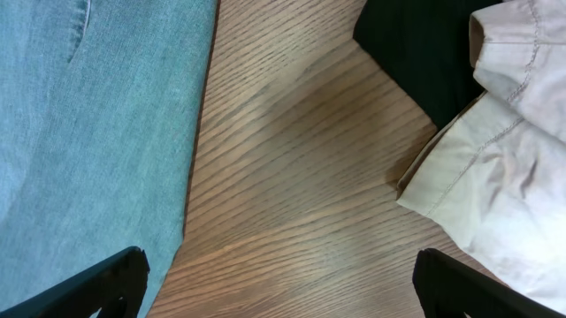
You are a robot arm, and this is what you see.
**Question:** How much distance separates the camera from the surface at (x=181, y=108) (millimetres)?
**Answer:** 254 millimetres

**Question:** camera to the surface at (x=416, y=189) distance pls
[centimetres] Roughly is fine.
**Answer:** 23 centimetres

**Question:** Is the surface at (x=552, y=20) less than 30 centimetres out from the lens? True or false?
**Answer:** true

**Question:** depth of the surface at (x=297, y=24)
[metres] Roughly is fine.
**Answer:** 0.22 metres

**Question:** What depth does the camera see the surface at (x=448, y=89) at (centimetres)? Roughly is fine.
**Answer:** 21 centimetres

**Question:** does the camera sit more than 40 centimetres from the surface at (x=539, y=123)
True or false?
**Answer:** false

